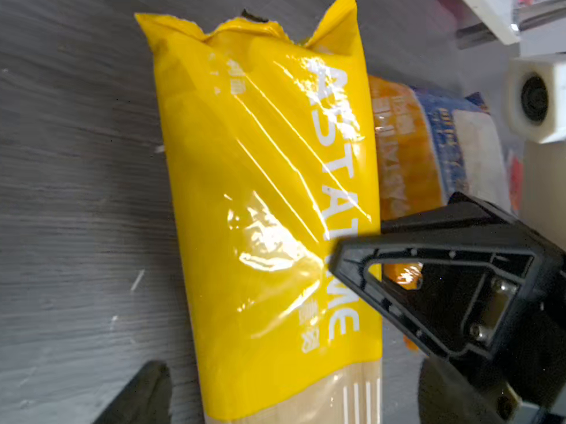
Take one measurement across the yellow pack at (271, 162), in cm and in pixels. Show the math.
Real size ≈ 14.0 cm
Opposite edges: (247, 20), (310, 383)
Size in pixels = √((310 - 247)² + (383 - 20)²) = 368 px
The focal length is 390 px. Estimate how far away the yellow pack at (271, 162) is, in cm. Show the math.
Distance = focal length × real size / size in pixels = 390 × 14.0 / 368 = 14.8 cm
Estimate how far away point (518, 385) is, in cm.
15.3
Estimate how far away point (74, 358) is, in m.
0.151
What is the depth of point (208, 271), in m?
0.144
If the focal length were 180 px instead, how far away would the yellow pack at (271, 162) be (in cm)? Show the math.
Distance = focal length × real size / size in pixels = 180 × 14.0 / 368 = 6.8 cm
